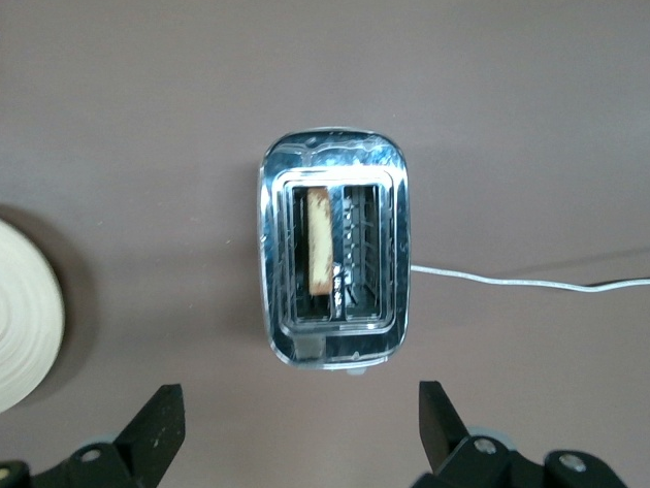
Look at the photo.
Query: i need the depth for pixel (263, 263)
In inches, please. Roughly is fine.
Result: Around 16 inches.
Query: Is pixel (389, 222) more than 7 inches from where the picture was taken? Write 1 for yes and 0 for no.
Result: 1
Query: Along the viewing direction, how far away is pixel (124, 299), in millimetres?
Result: Looks like 583 millimetres.
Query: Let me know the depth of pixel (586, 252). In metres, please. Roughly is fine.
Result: Looks like 0.61 metres.
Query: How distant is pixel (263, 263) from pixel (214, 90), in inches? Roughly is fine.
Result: Approximately 11 inches.
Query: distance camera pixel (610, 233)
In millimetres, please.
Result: Approximately 612 millimetres.
